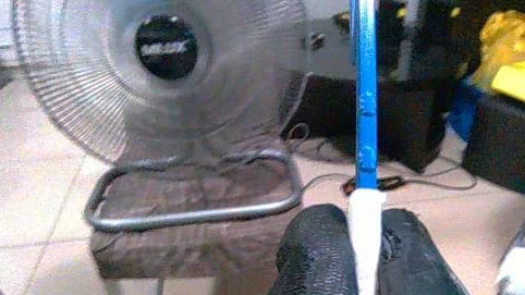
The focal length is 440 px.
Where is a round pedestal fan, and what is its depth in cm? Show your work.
Location: (158, 39)
Edge pixels: (28, 81), (304, 81)
Apparent size = 304 - 28 = 276 px
True size ≈ 46.0 cm
Distance = focal length * true size / apparent size = 440 * 46.0 / 276 = 73.3 cm
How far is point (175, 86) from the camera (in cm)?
73.6
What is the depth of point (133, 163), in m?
0.853
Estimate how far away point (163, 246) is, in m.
0.814
